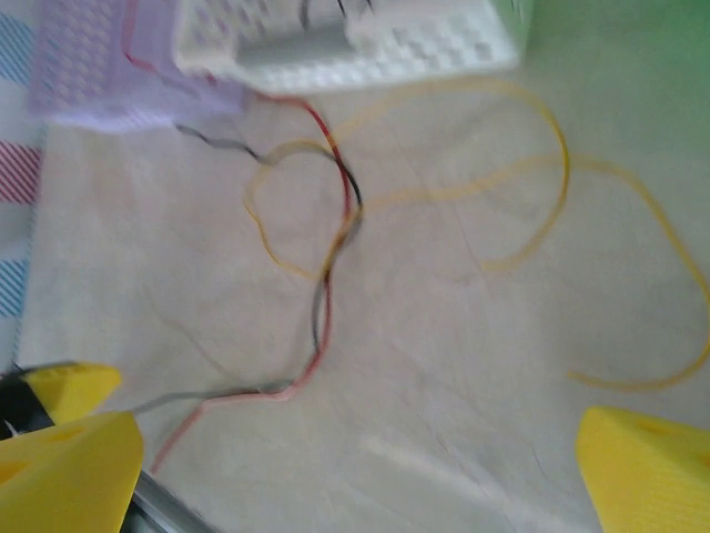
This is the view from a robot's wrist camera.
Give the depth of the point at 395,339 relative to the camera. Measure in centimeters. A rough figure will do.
Around 26 cm.
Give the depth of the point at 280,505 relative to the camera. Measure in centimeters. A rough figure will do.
Around 31 cm.
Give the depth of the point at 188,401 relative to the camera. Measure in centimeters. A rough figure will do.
Around 38 cm.
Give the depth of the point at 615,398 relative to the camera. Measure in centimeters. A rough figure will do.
Around 20 cm.
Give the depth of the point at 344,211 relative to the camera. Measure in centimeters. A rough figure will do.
Around 29 cm.
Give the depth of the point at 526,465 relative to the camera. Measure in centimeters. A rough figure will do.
Around 22 cm.
